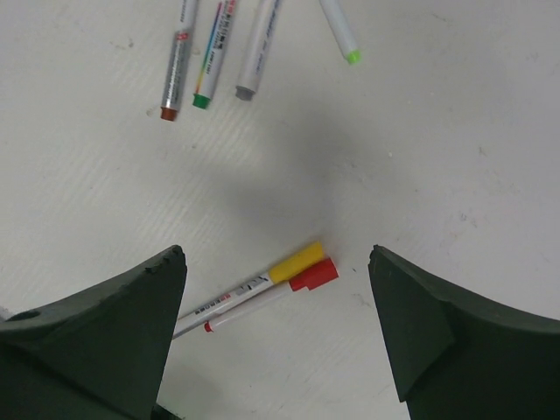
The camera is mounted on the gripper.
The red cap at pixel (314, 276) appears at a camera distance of 23.4 cm.
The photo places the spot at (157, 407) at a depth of 27.3 cm.
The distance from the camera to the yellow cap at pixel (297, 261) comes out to 23.6 cm.
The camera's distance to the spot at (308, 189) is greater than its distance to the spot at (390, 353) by 11.2 cm.
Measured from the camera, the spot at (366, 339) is 25.7 cm away.
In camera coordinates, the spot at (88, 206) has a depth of 23.7 cm.
